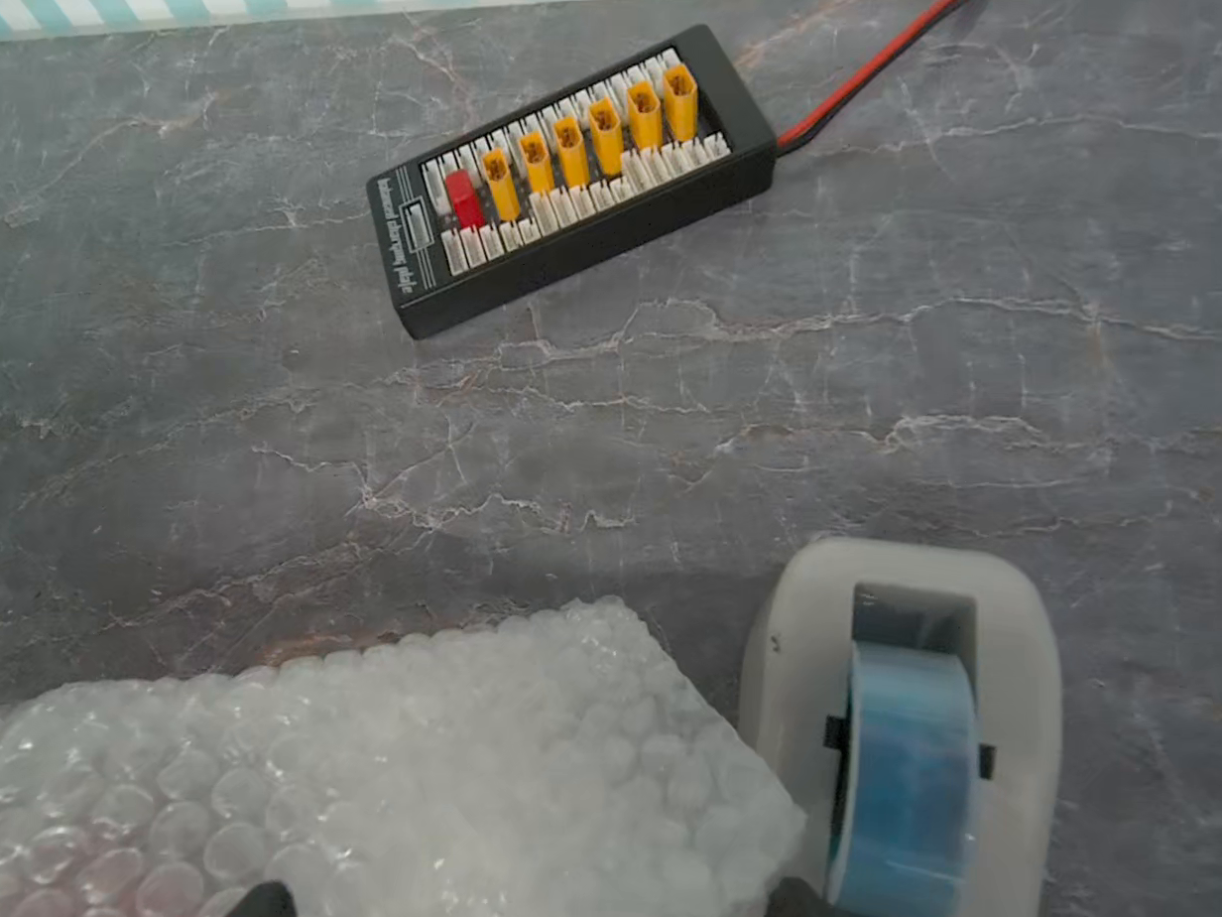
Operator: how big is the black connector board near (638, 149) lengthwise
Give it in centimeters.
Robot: 14.3 centimeters, roughly.
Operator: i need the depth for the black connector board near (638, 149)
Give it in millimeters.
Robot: Maybe 246 millimeters.
